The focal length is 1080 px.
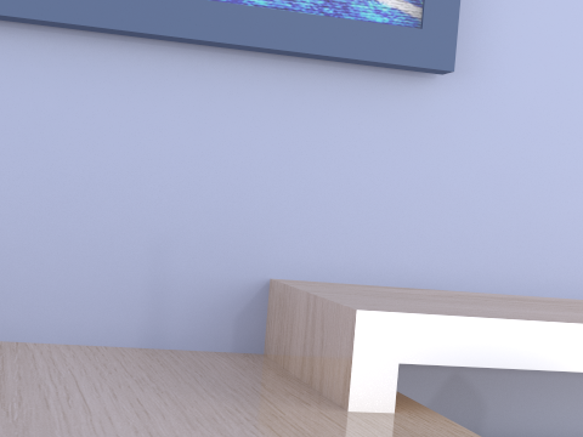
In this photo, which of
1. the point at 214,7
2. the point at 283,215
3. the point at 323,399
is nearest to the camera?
the point at 323,399

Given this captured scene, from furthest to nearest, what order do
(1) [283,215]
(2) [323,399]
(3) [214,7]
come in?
(1) [283,215] → (3) [214,7] → (2) [323,399]

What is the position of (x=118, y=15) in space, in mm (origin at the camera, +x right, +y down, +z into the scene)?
(-252, -297, 1584)

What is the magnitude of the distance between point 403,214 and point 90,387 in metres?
0.68

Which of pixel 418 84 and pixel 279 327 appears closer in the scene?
pixel 279 327

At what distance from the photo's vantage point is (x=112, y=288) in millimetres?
1663

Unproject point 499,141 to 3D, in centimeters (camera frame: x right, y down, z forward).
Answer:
(35, -13, 181)

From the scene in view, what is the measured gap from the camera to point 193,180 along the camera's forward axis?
1.69 meters

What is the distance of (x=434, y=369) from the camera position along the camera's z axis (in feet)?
5.89

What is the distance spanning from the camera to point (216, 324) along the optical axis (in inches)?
67.1

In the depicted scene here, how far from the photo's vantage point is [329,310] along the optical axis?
4.55 feet

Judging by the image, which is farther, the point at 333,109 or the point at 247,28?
the point at 333,109

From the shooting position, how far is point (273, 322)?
168 centimetres

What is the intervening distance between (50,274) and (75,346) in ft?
0.38

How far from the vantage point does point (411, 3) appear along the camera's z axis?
1696 millimetres

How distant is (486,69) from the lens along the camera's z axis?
1805 mm

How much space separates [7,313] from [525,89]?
92cm

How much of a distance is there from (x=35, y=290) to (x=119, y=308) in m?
0.13

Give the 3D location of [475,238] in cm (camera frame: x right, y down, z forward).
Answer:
(31, 3, 181)

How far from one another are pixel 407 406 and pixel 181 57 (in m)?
0.67

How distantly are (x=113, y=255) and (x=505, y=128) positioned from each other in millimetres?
686

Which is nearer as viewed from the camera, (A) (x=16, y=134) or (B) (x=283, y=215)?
(A) (x=16, y=134)

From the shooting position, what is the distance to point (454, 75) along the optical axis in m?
1.79
